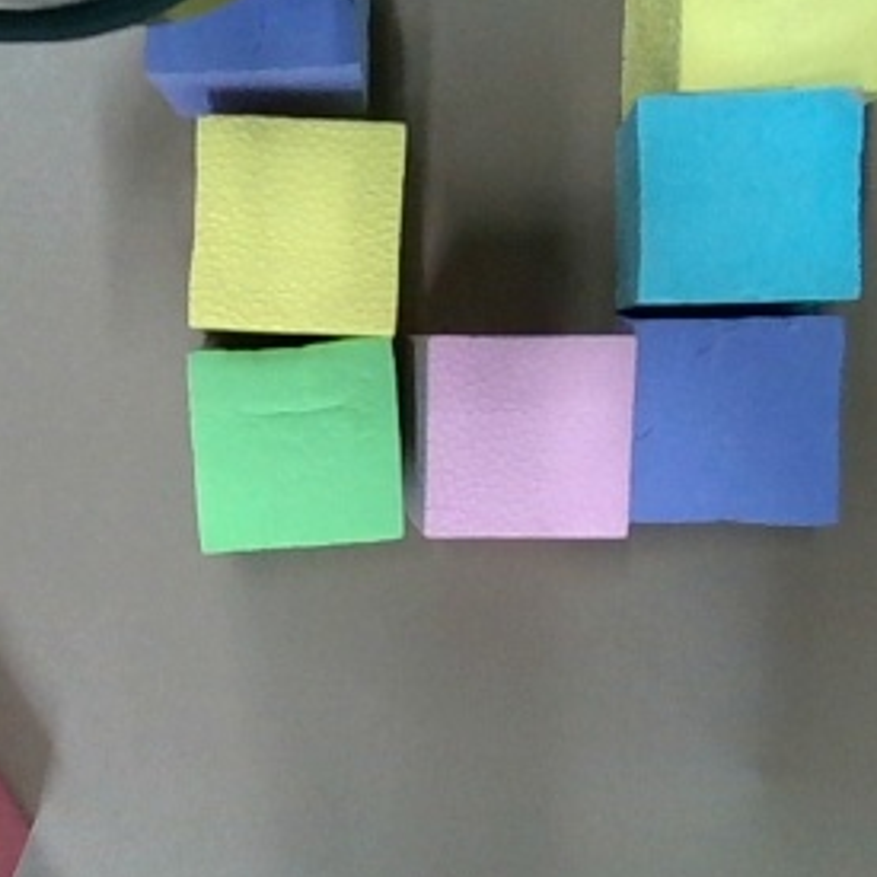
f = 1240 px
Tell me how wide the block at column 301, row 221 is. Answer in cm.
about 5.8 centimeters

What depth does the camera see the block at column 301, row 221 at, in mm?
about 350 millimeters

